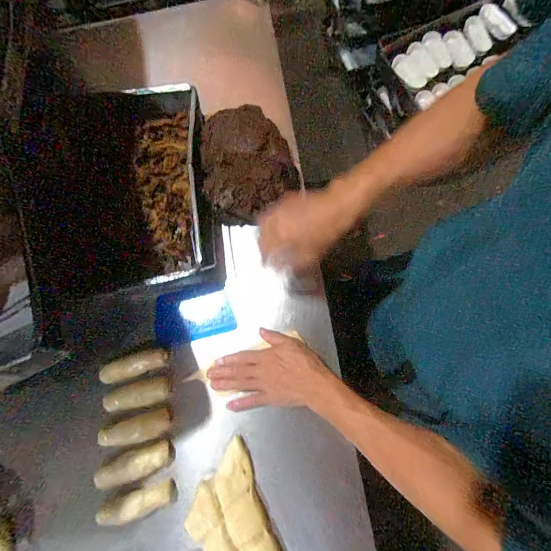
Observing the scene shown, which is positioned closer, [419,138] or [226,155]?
[419,138]

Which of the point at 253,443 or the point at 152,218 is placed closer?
the point at 253,443

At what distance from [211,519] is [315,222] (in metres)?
0.409

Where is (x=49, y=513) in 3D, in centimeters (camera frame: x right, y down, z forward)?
(-32.4, 34.1, 46.2)

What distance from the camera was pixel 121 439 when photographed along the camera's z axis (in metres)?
0.465

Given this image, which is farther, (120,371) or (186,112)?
(186,112)

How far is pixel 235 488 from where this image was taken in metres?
0.435

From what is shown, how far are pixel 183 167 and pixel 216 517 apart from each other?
54.1cm

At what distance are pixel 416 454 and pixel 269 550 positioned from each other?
239 millimetres

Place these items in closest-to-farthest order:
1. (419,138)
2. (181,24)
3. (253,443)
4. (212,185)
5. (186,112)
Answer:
1. (419,138)
2. (253,443)
3. (212,185)
4. (186,112)
5. (181,24)

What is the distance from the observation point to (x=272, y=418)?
1.583 ft

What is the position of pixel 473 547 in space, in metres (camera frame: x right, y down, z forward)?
(0.177, 0.243, 0.289)

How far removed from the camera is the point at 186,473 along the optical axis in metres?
0.458

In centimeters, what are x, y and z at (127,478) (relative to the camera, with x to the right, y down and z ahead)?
(-20.3, 27.9, 44.3)

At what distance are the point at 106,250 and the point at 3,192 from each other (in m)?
0.163

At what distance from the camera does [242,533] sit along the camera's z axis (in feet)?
1.369

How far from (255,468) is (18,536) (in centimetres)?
33.8

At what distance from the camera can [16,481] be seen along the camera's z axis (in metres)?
0.464

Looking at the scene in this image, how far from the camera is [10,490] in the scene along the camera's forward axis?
46.1 cm

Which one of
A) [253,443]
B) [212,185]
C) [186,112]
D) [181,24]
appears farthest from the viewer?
[181,24]

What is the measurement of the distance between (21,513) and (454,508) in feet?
1.840

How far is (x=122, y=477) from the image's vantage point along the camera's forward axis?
0.445m

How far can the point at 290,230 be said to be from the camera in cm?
38.2
